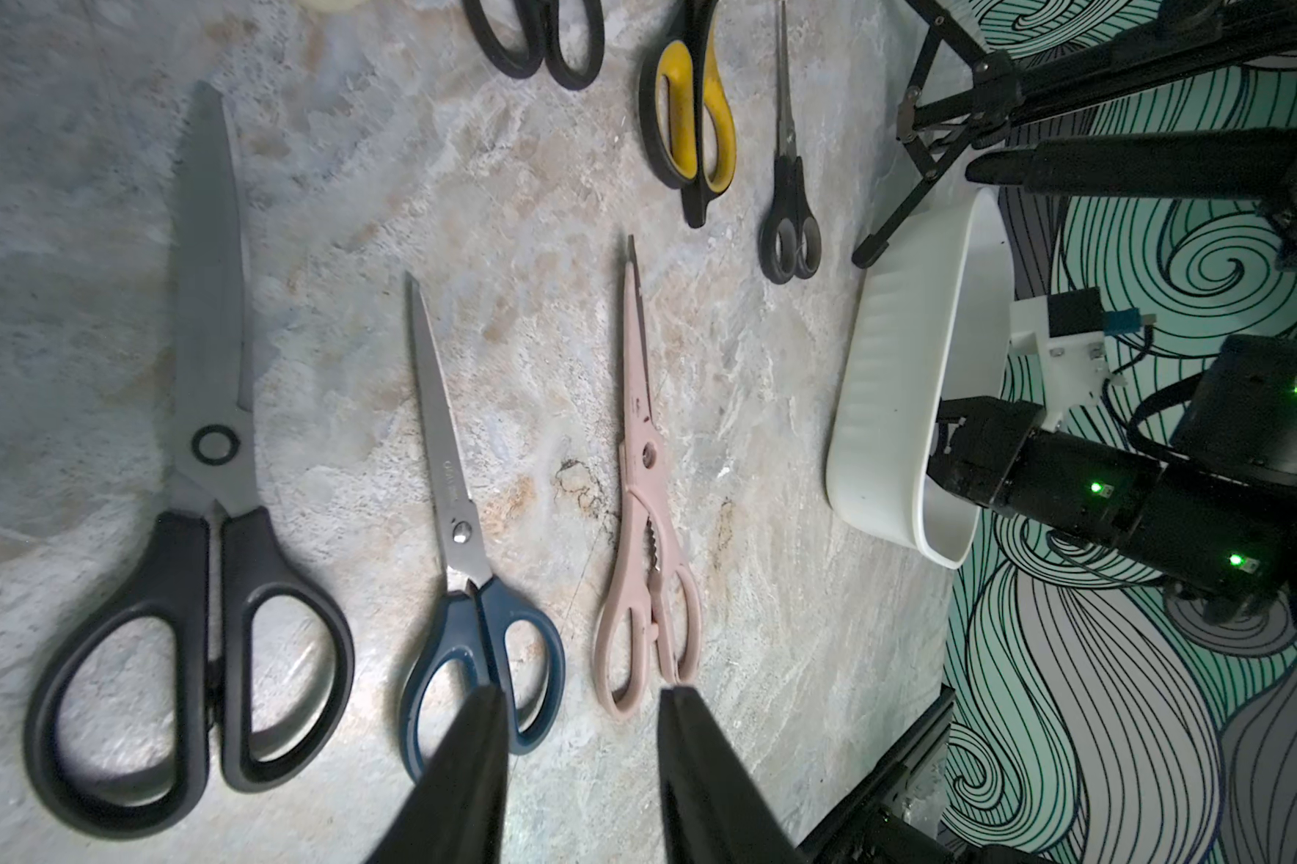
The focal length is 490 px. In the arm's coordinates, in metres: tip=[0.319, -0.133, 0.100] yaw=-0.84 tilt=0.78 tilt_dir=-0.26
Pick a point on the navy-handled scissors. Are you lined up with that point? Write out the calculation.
Navy-handled scissors: at (477, 612)
Where the gripper would land if lowered vertically: (406, 576)
Gap right in the picture ~ 0.023 m
Gap up in the picture ~ -0.016 m
Picture right, in the arm's axes = (cos(yaw), sin(yaw)) = (cos(-0.84), sin(-0.84)) = (0.667, -0.745)
Picture up, in the arm's axes = (-sin(yaw), cos(yaw)) = (0.745, 0.667)
Move = gap right * picture right + gap up * picture up = 0.023 * (0.667, -0.745) + (-0.016) * (0.745, 0.667) = (0.003, -0.028) m
Target = tip + move = (0.319, -0.133) + (0.003, -0.028) = (0.322, -0.161) m
Length of the move = sqrt(0.003**2 + (-0.028)**2) = 0.028 m
Lined up (within 0.02 m)? 0.028 >= 0.02, so no
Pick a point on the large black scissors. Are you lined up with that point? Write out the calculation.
Large black scissors: at (541, 34)
Where the gripper would land if lowered vertically: (406, 576)
Gap right in the picture ~ 0.048 m
Gap up in the picture ~ 0.175 m
Picture right, in the arm's axes = (cos(yaw), sin(yaw)) = (cos(-0.84), sin(-0.84)) = (0.667, -0.745)
Picture up, in the arm's axes = (-sin(yaw), cos(yaw)) = (0.745, 0.667)
Move = gap right * picture right + gap up * picture up = 0.048 * (0.667, -0.745) + 0.175 * (0.745, 0.667) = (0.162, 0.081) m
Target = tip + move = (0.319, -0.133) + (0.162, 0.081) = (0.481, -0.052) m
Length of the move = sqrt(0.162**2 + 0.081**2) = 0.181 m
Lined up (within 0.02 m)? 0.181 >= 0.02, so no
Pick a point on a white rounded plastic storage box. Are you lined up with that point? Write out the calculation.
White rounded plastic storage box: at (927, 348)
Where the gripper would land if lowered vertically: (406, 576)
Gap right in the picture ~ 0.317 m
Gap up in the picture ~ 0.082 m
Picture right, in the arm's axes = (cos(yaw), sin(yaw)) = (cos(-0.84), sin(-0.84)) = (0.667, -0.745)
Picture up, in the arm's axes = (-sin(yaw), cos(yaw)) = (0.745, 0.667)
Move = gap right * picture right + gap up * picture up = 0.317 * (0.667, -0.745) + 0.082 * (0.745, 0.667) = (0.273, -0.181) m
Target = tip + move = (0.319, -0.133) + (0.273, -0.181) = (0.592, -0.314) m
Length of the move = sqrt(0.273**2 + (-0.181)**2) = 0.328 m
Lined up (within 0.02 m)? 0.328 >= 0.02, so no
